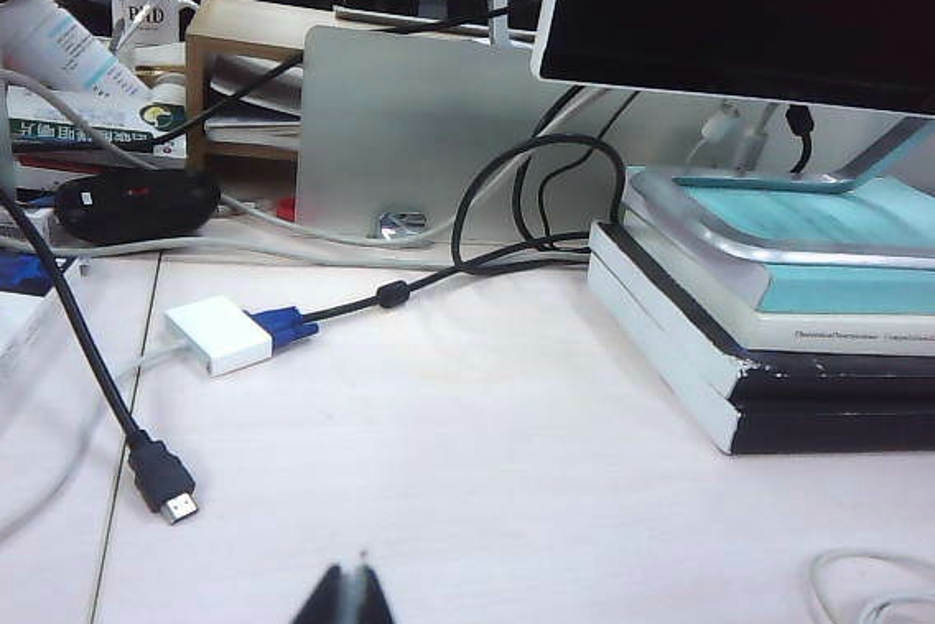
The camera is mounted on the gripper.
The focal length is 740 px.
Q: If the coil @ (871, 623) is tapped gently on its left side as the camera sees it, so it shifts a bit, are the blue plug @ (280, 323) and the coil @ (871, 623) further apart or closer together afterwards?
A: Further apart.
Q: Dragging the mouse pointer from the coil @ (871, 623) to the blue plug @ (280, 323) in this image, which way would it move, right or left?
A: Left.
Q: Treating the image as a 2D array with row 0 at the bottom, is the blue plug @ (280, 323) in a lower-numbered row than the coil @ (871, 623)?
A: No.
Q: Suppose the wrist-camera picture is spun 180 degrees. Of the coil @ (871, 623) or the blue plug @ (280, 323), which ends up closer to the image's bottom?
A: The blue plug.
